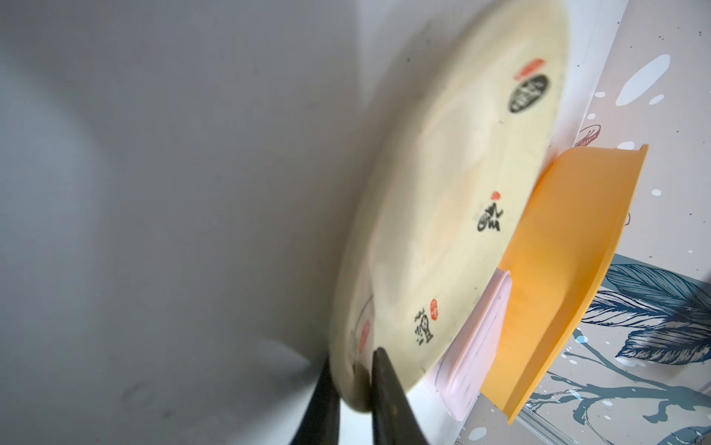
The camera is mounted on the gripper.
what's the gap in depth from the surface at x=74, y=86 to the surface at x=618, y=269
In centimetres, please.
Approx. 45.4 centimetres

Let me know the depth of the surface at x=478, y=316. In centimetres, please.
Approx. 16.0 centimetres

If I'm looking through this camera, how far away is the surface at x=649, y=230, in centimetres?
Approx. 42.6 centimetres

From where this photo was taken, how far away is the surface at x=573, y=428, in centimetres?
Approx. 73.8 centimetres

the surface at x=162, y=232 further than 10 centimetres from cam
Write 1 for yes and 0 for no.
0

